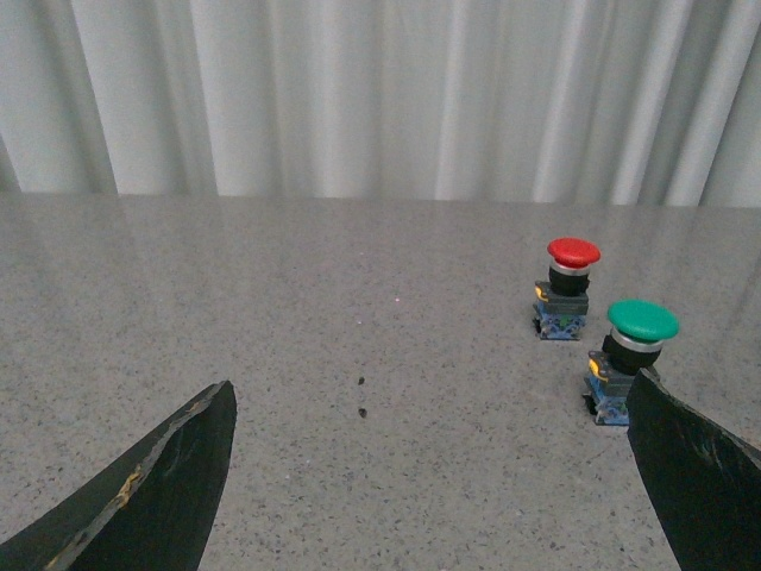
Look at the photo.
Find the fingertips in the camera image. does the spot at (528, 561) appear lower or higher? Lower.
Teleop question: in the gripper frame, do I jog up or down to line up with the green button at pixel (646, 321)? down
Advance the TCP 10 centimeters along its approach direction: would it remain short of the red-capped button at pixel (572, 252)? Yes.
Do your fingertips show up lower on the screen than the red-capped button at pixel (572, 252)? Yes.
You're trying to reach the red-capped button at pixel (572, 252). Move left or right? right
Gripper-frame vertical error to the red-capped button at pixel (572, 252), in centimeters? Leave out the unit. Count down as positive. 8.1
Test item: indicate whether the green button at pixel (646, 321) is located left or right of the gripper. right
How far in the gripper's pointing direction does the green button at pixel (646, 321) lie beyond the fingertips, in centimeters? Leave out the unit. 14.9
